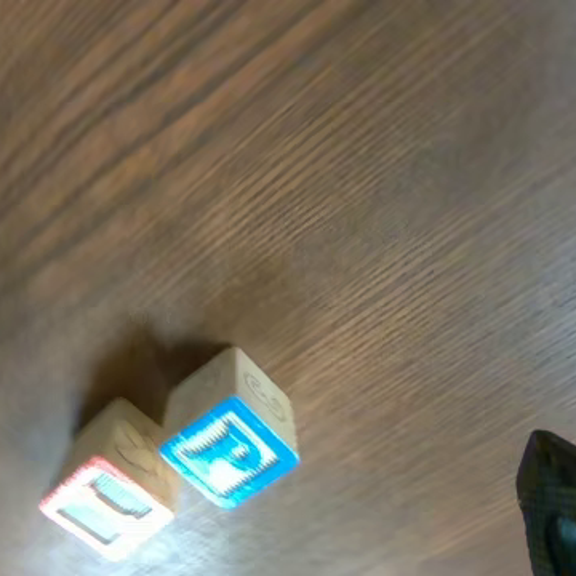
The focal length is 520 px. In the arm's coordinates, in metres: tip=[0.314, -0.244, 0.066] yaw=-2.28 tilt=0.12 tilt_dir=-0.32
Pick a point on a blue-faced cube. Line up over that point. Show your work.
Blue-faced cube: at (231, 450)
Spot straight below the gripper: (238, 317)
Error right in the image ≈ -0.001 m
Error up in the image ≈ -0.028 m
Image right, in the arm's axes = (cos(yaw), sin(yaw)) = (cos(-2.28), sin(-2.28)) = (-0.651, -0.759)
Image up, in the arm's axes = (-sin(yaw), cos(yaw)) = (0.759, -0.651)
Move = error right * image right + error up * image up = -0.001 * (-0.651, -0.759) + (-0.028) * (0.759, -0.651) = (-0.021, 0.019) m
New position = tip + move = (0.314, -0.244) + (-0.021, 0.019) = (0.293, -0.225) m
Length of the move = sqrt((-0.021)^2 + 0.019^2) = 0.028 m
Lined up before the move (within 0.02 m)? 0.028 >= 0.02, so no
